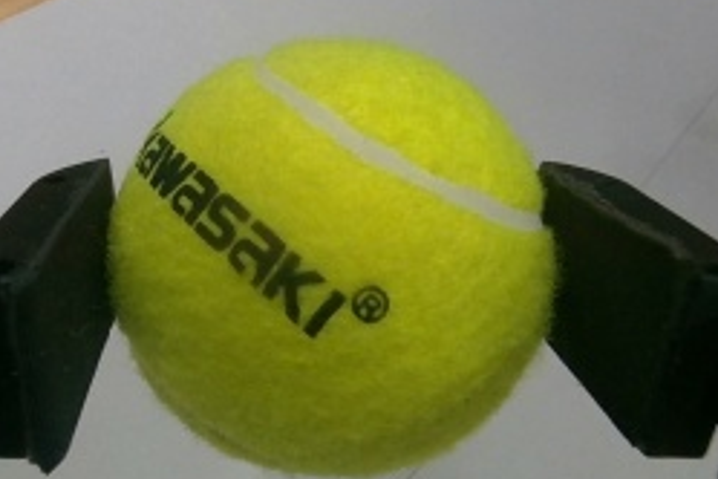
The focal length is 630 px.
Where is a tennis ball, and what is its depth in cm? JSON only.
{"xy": [330, 246], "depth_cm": 8.2}
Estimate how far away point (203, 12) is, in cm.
35.2
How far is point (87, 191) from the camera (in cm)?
9.6
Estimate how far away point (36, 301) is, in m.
0.077
